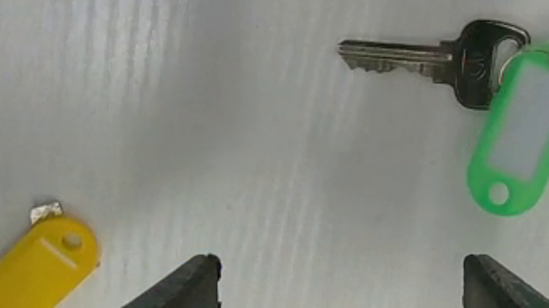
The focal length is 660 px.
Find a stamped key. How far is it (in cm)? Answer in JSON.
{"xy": [459, 64], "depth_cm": 18.1}
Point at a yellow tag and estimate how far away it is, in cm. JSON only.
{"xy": [9, 300], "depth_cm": 20.2}
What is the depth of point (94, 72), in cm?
18.6
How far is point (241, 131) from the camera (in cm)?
19.0
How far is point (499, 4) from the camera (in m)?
0.18
